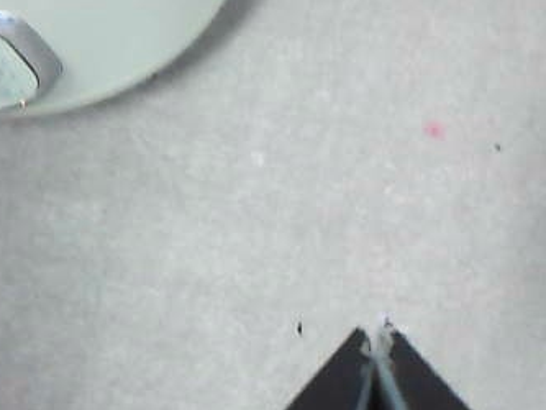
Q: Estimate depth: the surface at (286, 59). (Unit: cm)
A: Estimated at 43.0 cm.
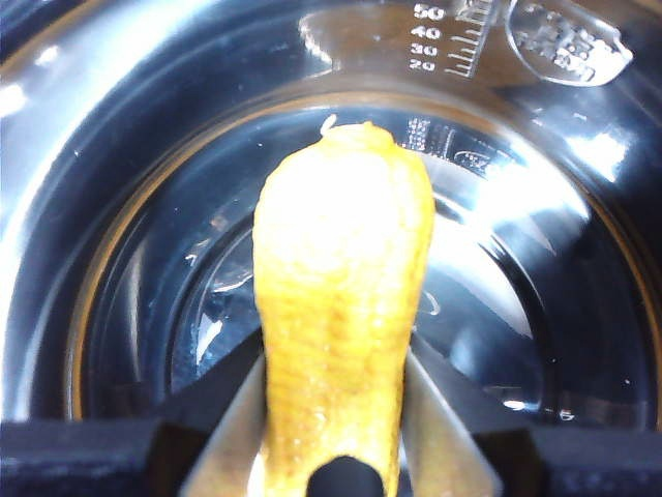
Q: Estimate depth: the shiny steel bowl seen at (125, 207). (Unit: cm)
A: Estimated at 16.4 cm.
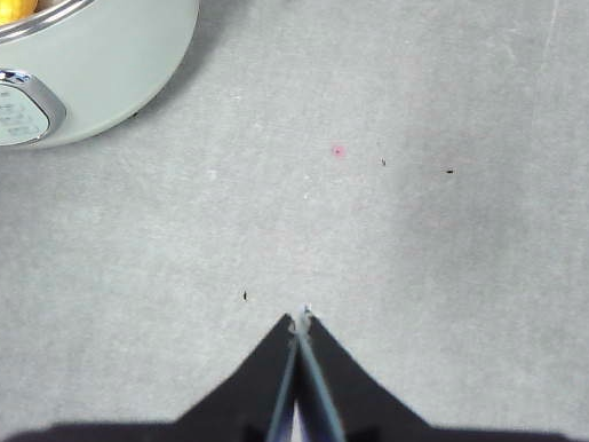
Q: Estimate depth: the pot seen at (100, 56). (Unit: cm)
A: Estimated at 31.1 cm.
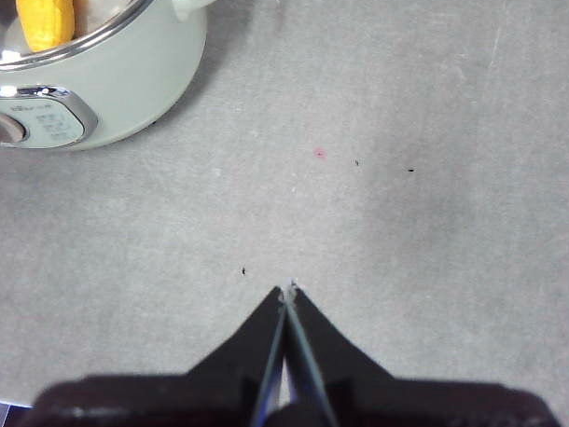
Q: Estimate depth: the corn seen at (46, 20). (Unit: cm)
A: Estimated at 31.0 cm.
